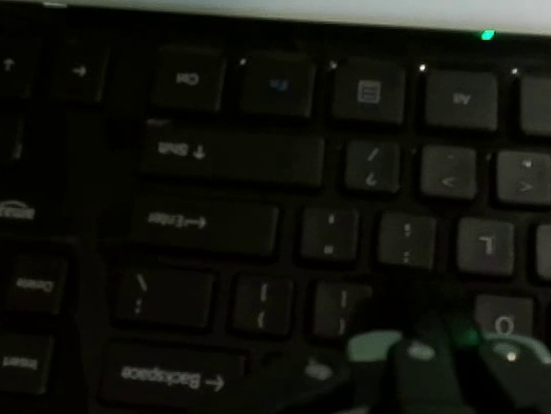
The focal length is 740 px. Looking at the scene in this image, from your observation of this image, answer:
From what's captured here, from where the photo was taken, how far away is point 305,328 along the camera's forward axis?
0.173 metres

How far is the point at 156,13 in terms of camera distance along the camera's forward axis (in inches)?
8.16

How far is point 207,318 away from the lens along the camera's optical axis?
0.174 metres

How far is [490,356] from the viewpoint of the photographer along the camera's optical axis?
0.410 feet

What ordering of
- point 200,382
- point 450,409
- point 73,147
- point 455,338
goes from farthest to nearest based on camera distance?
1. point 73,147
2. point 200,382
3. point 455,338
4. point 450,409

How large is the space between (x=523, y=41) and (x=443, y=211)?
0.054 metres

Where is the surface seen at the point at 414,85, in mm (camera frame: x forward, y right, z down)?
(195, 36, -32)

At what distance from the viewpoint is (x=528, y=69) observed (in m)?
0.195

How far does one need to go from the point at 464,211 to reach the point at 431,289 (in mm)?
32

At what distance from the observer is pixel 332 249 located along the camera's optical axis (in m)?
0.178

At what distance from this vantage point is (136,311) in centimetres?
17.5

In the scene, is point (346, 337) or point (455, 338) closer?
point (455, 338)

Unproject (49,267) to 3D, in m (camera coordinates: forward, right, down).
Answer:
(0.179, -0.055, 0.015)

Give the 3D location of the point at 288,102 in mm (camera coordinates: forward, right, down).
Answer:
(192, 3, -27)

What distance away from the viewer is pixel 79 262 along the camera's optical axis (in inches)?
7.15

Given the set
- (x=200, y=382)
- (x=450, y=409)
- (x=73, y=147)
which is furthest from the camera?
(x=73, y=147)

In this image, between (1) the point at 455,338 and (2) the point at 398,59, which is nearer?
(1) the point at 455,338

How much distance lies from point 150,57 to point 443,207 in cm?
8.8

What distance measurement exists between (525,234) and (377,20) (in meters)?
0.076

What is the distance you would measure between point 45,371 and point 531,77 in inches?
5.56

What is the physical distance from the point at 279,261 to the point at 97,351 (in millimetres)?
48

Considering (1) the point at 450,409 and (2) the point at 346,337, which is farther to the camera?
(2) the point at 346,337

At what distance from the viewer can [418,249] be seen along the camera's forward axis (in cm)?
17.7
